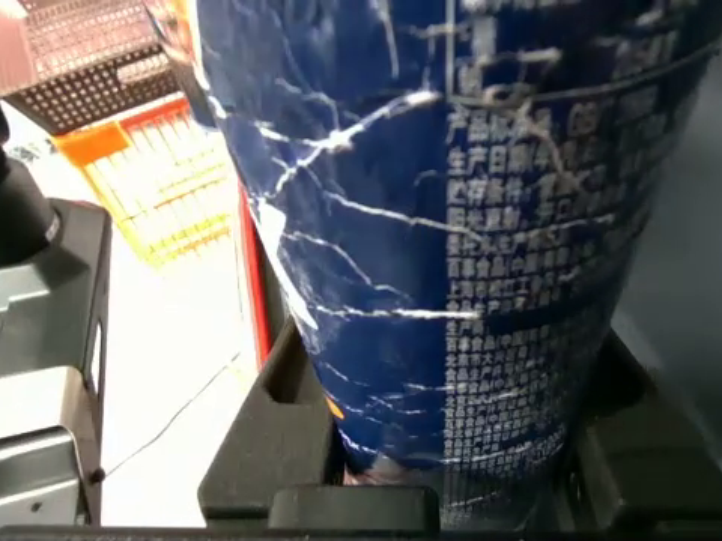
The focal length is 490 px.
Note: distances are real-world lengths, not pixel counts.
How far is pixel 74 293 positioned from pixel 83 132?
0.284 m

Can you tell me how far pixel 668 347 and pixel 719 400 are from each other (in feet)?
0.093

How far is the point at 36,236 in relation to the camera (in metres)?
0.457

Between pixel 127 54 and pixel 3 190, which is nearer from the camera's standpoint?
pixel 3 190

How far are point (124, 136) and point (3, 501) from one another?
18.00 inches

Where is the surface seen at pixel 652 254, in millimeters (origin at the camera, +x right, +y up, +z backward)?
(150, 8, -240)

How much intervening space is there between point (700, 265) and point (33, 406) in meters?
0.419

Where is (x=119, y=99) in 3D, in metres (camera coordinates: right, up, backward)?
(-0.296, 0.211, -0.630)

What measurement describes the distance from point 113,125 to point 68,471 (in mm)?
449

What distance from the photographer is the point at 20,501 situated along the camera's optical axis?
1.056ft

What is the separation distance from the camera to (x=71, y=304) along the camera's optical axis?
1.422 feet

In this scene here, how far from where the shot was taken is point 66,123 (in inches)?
24.74

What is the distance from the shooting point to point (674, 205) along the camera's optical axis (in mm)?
258

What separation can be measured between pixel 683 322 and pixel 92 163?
0.675 meters

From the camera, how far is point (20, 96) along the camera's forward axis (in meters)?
0.602

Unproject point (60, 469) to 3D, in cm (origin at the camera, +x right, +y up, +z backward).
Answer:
(-19.3, -13.0, -33.5)

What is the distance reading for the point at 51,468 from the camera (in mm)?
335

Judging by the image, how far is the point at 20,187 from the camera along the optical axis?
0.441 meters

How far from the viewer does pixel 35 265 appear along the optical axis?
17.80 inches
